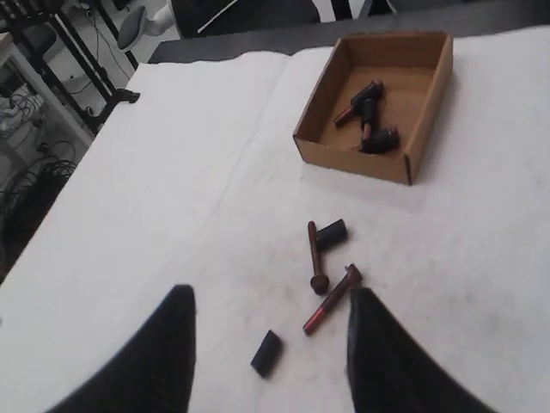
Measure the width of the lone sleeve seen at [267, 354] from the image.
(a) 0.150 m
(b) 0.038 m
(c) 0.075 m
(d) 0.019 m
d
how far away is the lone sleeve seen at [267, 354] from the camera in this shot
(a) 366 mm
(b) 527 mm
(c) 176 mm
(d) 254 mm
a
